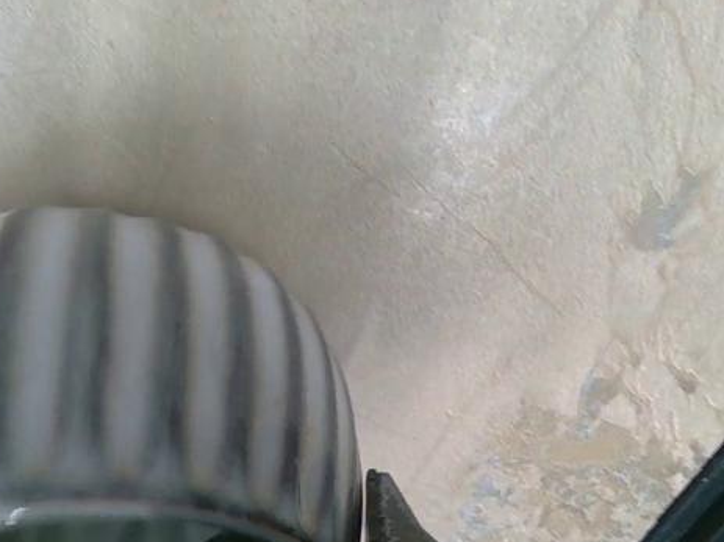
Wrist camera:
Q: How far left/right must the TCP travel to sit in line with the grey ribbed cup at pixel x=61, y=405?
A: Left 30 mm
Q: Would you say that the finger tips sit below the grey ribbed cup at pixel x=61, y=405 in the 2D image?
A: Yes
